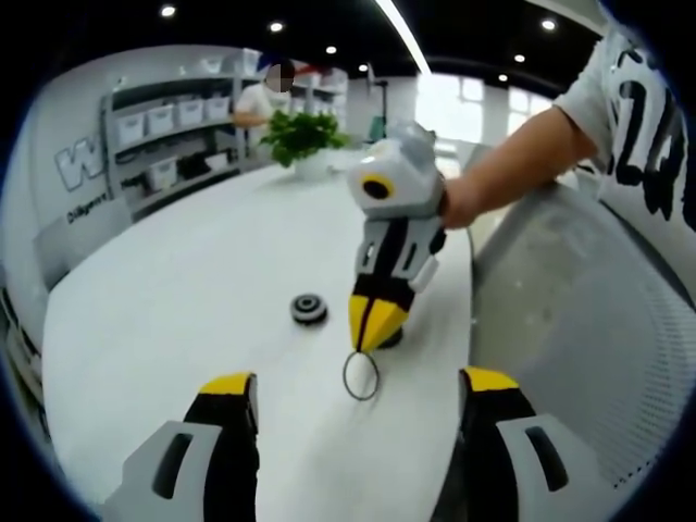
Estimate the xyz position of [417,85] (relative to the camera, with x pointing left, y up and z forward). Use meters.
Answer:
(-1.307, 3.749, 3.559)

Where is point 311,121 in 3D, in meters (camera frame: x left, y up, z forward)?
(0.162, 0.559, 0.751)

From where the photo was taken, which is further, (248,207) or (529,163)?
(248,207)

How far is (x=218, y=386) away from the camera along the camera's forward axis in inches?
2.95

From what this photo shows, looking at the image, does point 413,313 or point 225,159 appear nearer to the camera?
point 413,313

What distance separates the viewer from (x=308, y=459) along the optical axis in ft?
0.433

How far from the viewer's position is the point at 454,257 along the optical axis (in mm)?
381

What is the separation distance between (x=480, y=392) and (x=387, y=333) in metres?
0.111

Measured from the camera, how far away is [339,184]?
0.815 metres

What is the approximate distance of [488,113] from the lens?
3.289 metres

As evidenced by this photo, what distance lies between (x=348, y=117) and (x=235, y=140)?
2664 mm

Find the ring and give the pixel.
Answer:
(360,376)

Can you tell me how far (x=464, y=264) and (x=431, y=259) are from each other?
8.63 inches

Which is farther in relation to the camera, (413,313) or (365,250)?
(413,313)

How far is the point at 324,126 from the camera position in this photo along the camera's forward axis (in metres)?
0.779

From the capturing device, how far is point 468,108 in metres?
3.411

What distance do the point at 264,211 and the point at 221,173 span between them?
2270 mm

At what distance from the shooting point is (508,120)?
3.162 meters
